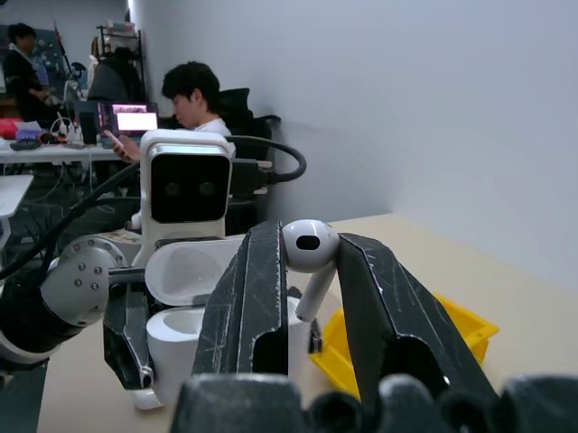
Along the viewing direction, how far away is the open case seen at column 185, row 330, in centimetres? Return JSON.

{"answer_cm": 13.0}

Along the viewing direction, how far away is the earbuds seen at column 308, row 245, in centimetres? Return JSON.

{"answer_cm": 9.6}

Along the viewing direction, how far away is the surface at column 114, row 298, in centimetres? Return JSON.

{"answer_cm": 15.4}

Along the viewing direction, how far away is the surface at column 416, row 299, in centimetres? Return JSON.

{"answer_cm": 6.7}

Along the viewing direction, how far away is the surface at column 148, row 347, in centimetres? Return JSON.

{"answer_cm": 12.5}

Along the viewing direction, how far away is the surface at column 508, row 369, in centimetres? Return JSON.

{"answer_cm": 42.5}

